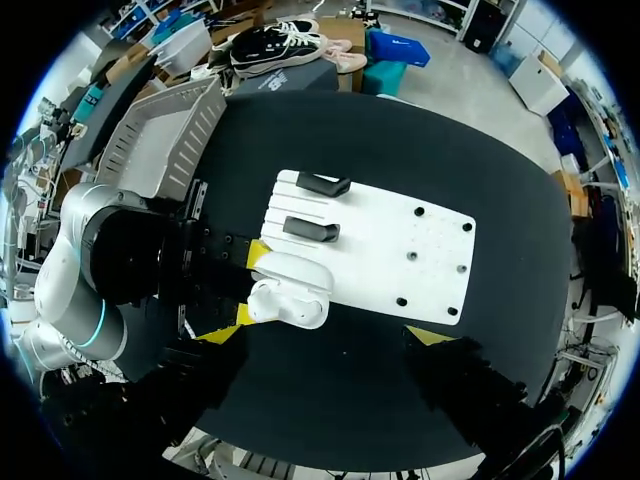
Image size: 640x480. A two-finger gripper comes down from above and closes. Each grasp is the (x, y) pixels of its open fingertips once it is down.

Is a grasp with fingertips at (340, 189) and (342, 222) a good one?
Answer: No

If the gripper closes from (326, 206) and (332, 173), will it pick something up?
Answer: Yes

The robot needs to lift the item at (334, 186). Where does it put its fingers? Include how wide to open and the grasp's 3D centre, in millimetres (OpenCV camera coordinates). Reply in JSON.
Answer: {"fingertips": [[319, 203], [328, 174]], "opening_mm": 42, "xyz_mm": [-1, -82, 266]}

